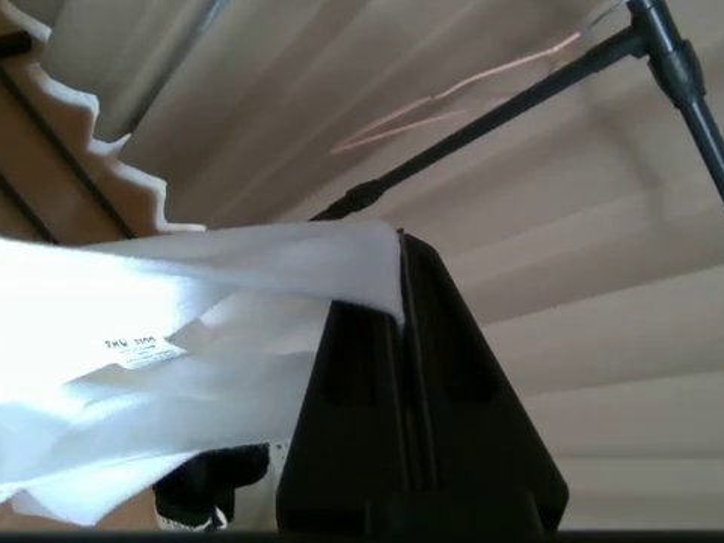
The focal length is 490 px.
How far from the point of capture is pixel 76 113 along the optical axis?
4.159 ft

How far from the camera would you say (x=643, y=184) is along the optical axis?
0.667 meters

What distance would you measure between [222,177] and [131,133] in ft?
0.998

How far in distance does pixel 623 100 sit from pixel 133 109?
101.2 cm

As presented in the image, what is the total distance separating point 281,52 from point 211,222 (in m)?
0.571

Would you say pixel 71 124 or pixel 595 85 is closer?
pixel 595 85

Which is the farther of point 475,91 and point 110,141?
point 110,141

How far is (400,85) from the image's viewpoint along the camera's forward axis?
2.676ft

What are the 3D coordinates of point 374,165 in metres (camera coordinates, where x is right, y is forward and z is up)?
(0.022, 0.873, 0.189)

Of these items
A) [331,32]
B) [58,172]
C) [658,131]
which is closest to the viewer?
[658,131]

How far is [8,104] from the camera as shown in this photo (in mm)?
1160

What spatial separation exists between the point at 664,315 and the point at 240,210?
93.3cm

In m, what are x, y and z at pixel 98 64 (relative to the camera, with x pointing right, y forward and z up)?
(-0.639, 1.169, 0.503)

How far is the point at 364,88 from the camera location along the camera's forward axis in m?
0.872

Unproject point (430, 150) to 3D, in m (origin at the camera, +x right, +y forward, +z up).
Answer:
(0.079, 0.568, 0.140)

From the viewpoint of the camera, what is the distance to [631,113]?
65.0 centimetres

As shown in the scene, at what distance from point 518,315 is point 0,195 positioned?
1.157m

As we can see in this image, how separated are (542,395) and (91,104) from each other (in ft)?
4.324

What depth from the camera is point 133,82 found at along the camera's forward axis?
1.066 m

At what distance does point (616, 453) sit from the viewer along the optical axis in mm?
967

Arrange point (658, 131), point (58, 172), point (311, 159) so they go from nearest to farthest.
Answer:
1. point (658, 131)
2. point (311, 159)
3. point (58, 172)

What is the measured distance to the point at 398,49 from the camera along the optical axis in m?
0.791

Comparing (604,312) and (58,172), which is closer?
(604,312)
